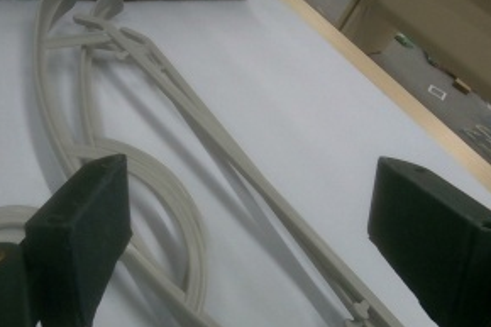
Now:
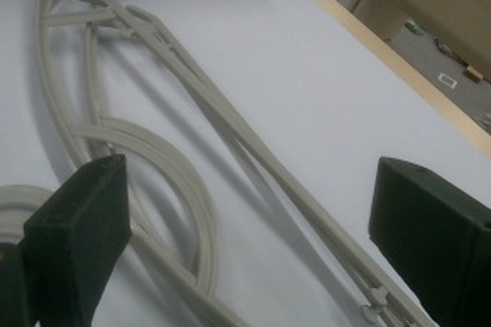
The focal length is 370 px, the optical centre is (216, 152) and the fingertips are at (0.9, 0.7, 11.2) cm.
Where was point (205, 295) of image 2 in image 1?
[194, 310]
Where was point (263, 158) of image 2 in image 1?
[250, 175]
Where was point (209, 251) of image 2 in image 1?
[198, 268]
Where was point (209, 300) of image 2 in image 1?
[197, 315]
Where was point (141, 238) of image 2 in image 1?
[133, 255]
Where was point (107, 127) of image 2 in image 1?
[101, 148]
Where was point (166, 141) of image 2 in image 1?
[158, 161]
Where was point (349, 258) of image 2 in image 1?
[333, 273]
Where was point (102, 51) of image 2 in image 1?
[97, 73]
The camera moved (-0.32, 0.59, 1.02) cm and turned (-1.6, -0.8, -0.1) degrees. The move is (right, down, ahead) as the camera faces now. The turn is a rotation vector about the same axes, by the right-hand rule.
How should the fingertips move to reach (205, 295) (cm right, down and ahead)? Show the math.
Same point in image 1: (194, 310)
Lens distortion: small
Without the rotation = (194, 310) rotated by (1.6, 0.8, 0.1) degrees = (199, 298)
Parallax in x = 199 - 205 = -6 px, too small to triangulate
Depth by eye ~ 17.8 cm
Right of the camera = (x - centre x) * depth / focal length = (205 - 216) * 17.8 / 370 = -0.5 cm
Down from the camera = (y - centre y) * depth / focal length = (295 - 152) * 17.8 / 370 = 6.9 cm
From the fingertips = (right, down, depth) - fingertips = (-0.5, 6.9, 17.8) - (0.9, 0.7, 11.2) = (-1.4, 6.2, 6.6) cm
Between the fingers? no
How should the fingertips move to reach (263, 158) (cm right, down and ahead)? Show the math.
Same point in image 1: (250, 175)
Lens distortion: small
Without the rotation = (250, 175) rotated by (1.6, 0.8, 0.1) degrees = (255, 165)
Parallax in x = 255 - 263 = -8 px, too small to triangulate
Depth by eye ~ 24.4 cm
Right of the camera = (x - centre x) * depth / focal length = (263 - 216) * 24.4 / 370 = 3.1 cm
Down from the camera = (y - centre y) * depth / focal length = (158 - 152) * 24.4 / 370 = 0.4 cm
From the fingertips = (right, down, depth) - fingertips = (3.1, 0.4, 24.4) - (0.9, 0.7, 11.2) = (2.2, -0.3, 13.2) cm
Between the fingers? no
